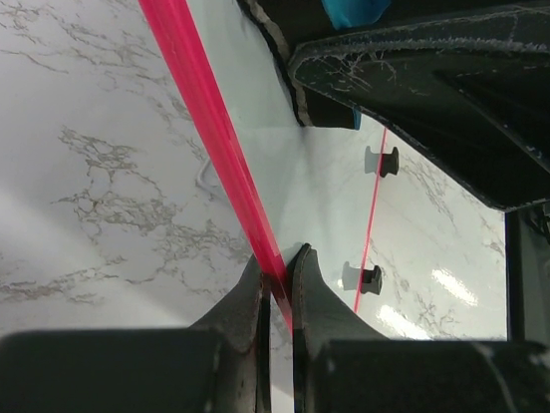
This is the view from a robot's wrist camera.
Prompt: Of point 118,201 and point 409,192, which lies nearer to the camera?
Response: point 118,201

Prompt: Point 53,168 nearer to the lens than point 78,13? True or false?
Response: true

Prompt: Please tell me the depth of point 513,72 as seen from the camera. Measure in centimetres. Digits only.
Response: 8.3

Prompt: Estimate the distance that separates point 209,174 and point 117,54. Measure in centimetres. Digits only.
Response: 11.9

